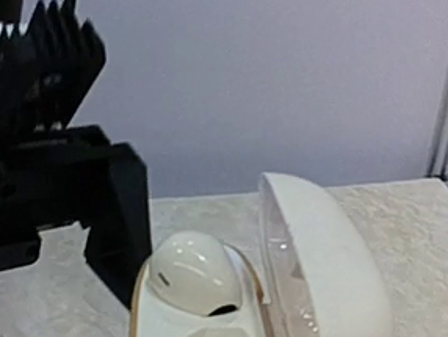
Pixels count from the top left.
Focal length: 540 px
1. Suppose the lid leans over sideways onto the seated earbud seen at [193, 276]. Which side of the lid should be propped, right or left, camera's view?
Left
2. Where, left or right, would the lid be in a top-bottom flipped copy of the picture?
Right
